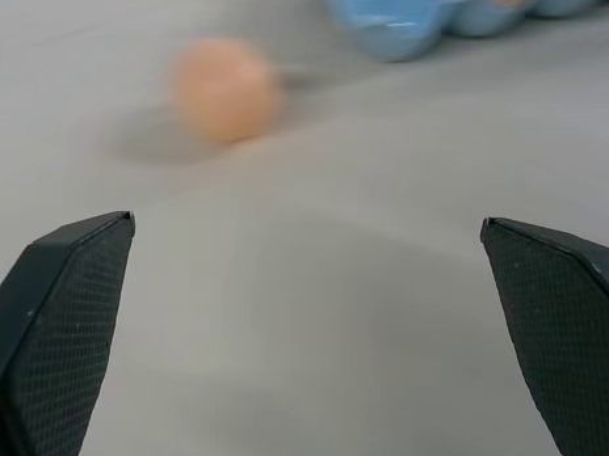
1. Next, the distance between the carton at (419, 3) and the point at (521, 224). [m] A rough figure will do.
around 0.18 meters
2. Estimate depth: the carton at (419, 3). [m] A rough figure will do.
around 0.24 meters
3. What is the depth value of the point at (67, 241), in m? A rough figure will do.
around 0.07 meters
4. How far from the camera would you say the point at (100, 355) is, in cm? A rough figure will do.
around 8 centimeters
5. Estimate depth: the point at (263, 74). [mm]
around 223 millimeters
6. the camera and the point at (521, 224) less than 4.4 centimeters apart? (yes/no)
no
